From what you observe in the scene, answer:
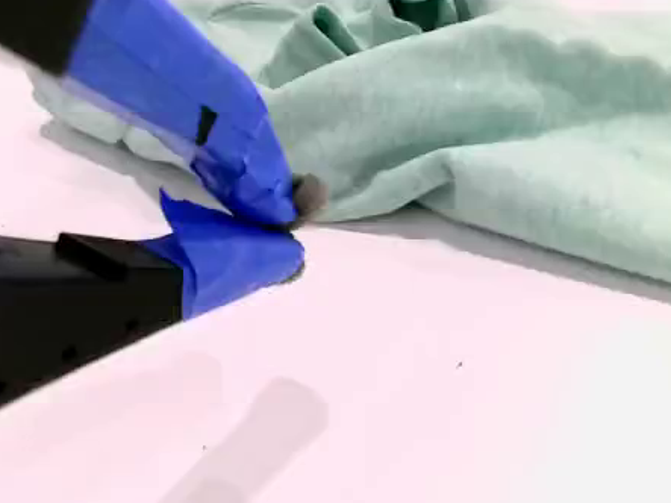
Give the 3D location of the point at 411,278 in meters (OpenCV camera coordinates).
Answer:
(0.026, 0.010, 0.222)

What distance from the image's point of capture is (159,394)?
0.184m

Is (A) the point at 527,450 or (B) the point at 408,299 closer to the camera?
(A) the point at 527,450

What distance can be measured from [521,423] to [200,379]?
89 millimetres

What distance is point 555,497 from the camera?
0.142 meters

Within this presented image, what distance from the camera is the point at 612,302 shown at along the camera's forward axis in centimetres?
20.0

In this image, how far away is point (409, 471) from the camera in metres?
0.152

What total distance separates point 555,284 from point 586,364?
40 millimetres

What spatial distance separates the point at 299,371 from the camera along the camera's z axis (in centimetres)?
18.6

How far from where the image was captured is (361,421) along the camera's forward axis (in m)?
0.167

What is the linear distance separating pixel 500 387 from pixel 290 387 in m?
0.057

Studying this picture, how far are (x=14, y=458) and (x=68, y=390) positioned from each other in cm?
2.5

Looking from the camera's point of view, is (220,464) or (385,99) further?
(385,99)

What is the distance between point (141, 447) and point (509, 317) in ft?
0.365

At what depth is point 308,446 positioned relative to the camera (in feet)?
0.529

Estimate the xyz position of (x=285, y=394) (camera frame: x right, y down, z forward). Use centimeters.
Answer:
(-1.3, 4.3, 17.8)

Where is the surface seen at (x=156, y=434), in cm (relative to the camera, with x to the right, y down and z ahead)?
(-4.5, 5.1, 17.0)

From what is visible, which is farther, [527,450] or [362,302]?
[362,302]

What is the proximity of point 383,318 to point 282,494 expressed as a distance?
0.233 feet

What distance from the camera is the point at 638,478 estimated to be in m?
0.144

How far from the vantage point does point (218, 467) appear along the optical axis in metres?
0.159
